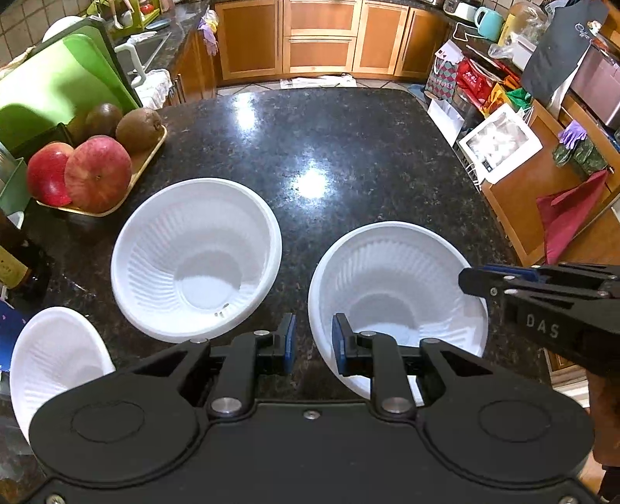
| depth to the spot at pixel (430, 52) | 2.055 metres |
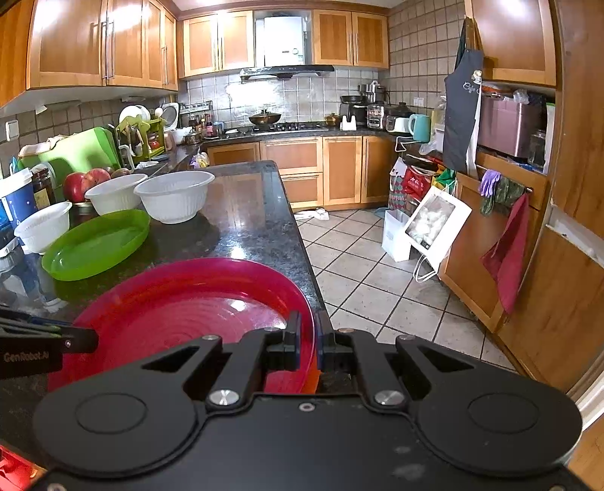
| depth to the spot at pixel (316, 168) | 2.813 metres |
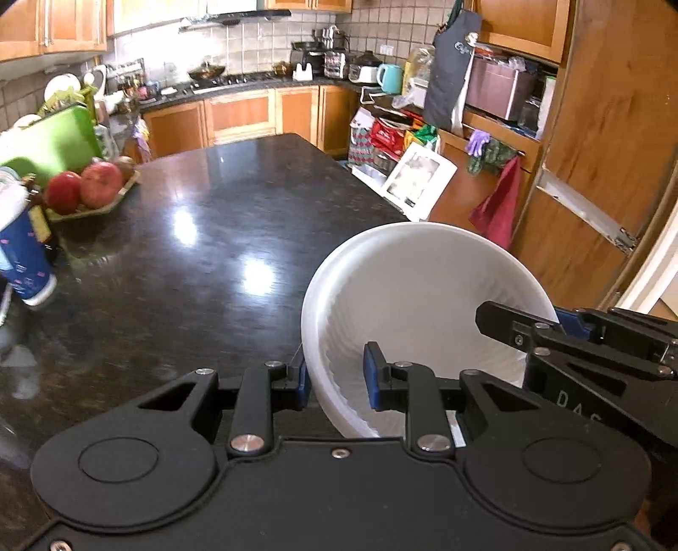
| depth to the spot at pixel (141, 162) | 1.676 metres |
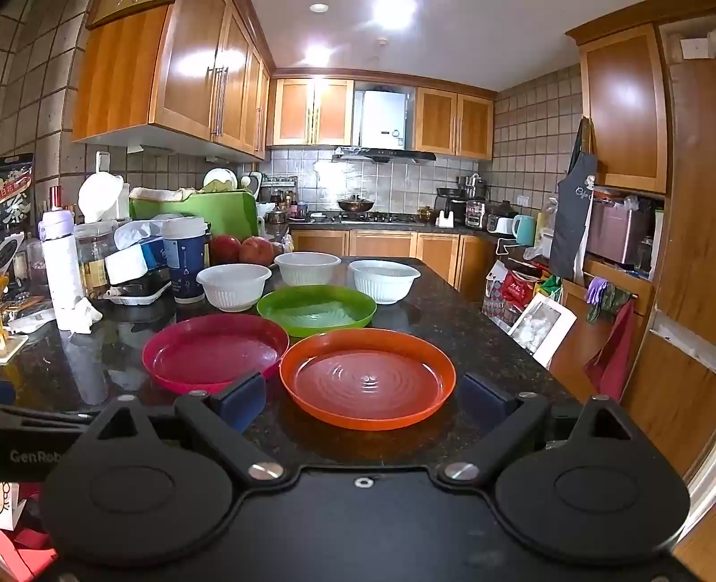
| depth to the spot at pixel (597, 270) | 1.449 metres |
